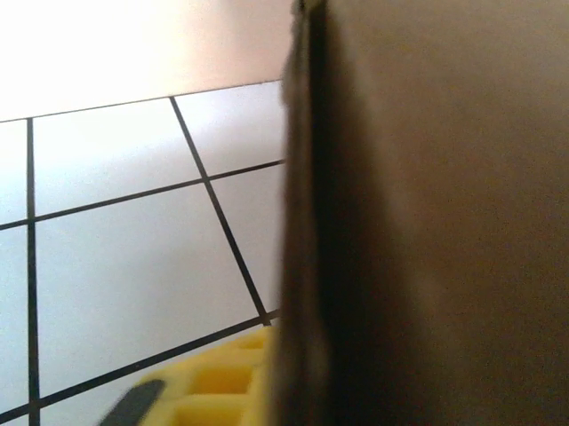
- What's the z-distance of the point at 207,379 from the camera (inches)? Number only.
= 2.9
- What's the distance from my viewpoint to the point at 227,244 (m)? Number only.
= 0.197
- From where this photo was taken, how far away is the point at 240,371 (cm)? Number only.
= 6.8
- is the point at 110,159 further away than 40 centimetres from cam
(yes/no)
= no
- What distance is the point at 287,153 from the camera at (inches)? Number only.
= 9.8
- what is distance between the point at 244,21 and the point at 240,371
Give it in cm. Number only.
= 26.1
